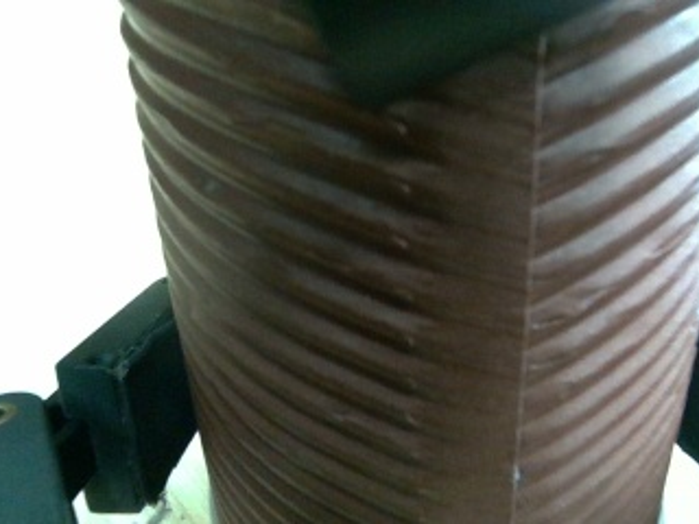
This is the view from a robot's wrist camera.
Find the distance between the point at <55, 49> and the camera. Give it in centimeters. About 25.6 cm.
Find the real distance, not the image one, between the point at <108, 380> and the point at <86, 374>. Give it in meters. About 0.003 m.
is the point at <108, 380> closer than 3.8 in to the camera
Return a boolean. True
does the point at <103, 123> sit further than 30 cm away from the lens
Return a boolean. False
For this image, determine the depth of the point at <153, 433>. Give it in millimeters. About 73 mm.
